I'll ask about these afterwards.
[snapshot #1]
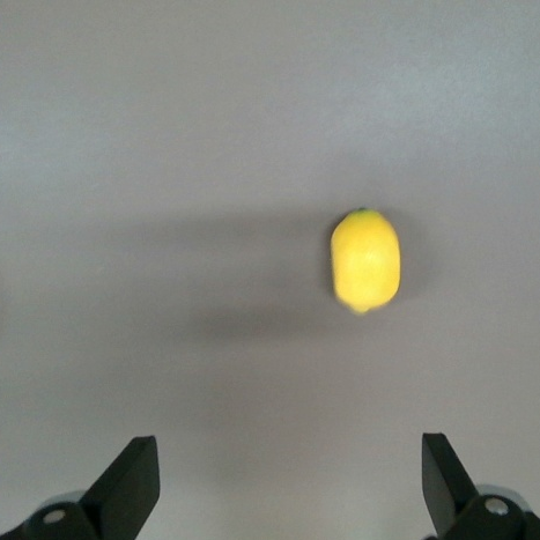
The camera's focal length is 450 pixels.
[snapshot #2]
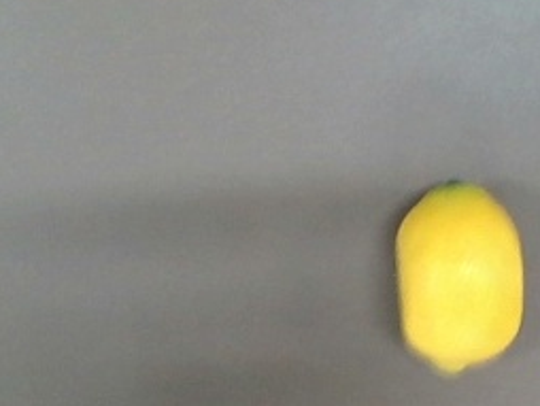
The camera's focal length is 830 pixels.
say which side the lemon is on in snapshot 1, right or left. Right.
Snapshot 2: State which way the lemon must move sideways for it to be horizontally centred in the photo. Left.
